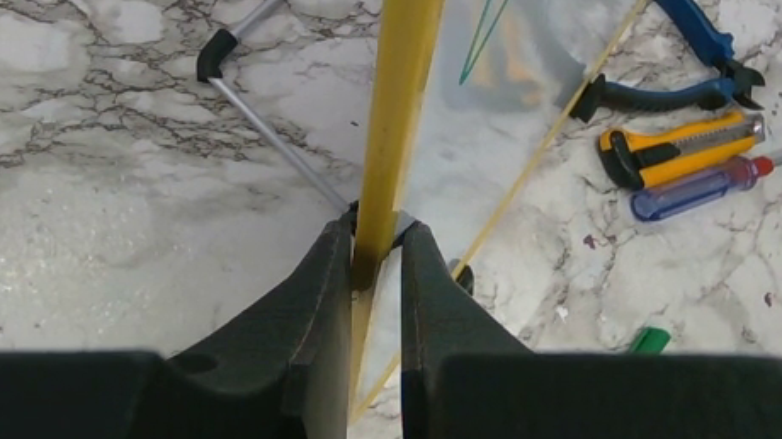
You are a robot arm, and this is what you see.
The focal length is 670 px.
Relative to my fingertips, how far to the side is the screwdriver at pixel column 663, row 201 in centimeters?
That's 15.9 cm to the right.
Is the yellow utility knife inside 36 cm of the manipulator's finger tips?
yes
Question for the scene: gripper goes 10 cm ahead in its facing direction — is the screwdriver at pixel column 663, row 201 still beyond it?
yes
